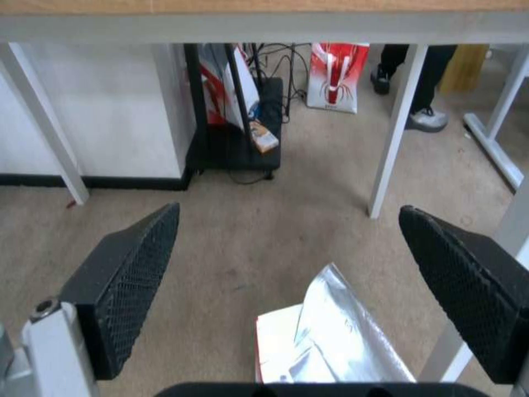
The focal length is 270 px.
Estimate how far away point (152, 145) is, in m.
1.041
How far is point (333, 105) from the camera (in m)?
1.502
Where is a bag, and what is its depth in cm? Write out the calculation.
Pixel: (336, 62)
Endpoints: (309, 73), (358, 78)
Apparent size = √((358 − 309)² + (78 − 73)²) = 49 px
Actual size ≈ 25.6 cm
Depth = focal length × actual size / apparent size = 270 × 25.6 / 49 = 141.1 cm
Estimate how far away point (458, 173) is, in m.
1.213
